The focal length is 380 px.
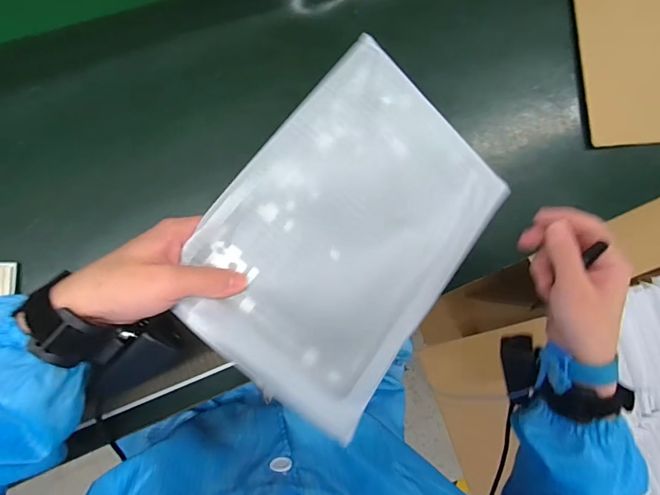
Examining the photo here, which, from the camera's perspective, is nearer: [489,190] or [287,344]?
[287,344]

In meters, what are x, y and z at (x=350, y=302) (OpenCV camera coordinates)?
(0.017, 0.046, 0.323)

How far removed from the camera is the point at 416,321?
339mm

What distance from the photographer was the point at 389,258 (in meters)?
0.339

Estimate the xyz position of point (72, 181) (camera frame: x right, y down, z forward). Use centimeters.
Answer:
(-25.2, -6.4, 37.5)

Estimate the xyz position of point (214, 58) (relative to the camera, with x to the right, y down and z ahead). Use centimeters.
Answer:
(-11.9, -19.5, 39.7)

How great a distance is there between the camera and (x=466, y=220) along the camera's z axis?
1.193 ft

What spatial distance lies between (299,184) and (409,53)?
0.757 feet

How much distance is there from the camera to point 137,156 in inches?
15.37

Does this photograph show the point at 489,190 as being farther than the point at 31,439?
Yes

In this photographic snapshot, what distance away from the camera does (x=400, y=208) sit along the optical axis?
34.5 centimetres

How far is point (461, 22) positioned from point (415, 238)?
0.266 m

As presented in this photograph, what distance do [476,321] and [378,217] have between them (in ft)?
2.118

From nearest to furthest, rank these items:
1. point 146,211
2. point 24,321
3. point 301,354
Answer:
point 24,321 < point 301,354 < point 146,211

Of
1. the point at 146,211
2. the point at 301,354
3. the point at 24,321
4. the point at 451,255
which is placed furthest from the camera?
the point at 146,211

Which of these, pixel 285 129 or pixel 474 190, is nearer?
pixel 285 129

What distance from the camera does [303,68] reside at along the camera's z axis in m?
0.408

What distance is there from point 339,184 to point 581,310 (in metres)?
0.223

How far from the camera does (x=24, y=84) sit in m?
0.364

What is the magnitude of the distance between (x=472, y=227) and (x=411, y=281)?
0.277 ft

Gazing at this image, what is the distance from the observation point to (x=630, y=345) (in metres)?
0.629

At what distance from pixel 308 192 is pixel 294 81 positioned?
163mm

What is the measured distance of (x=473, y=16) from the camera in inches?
17.00
